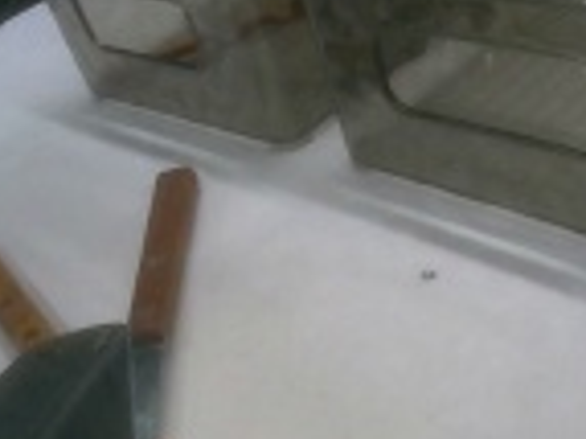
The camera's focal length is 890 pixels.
Depth to the spot at <534, 153>, please. I need it in mm. Reply in plain English.
The depth is 262 mm.
Work out how far the spot at <84, 38> is from the camera's viewpoint. I need it in mm. Reply in plain English.
Around 423 mm.
How far is the spot at <346, 100> to the spot at <71, 203>? I need it in mm. Reply in plain English.
Straight line: 129 mm.
What's the length of the vector from the spot at <579, 198> to the spot at <96, 2>? I need it in mm. Reply in plain English.
~230 mm
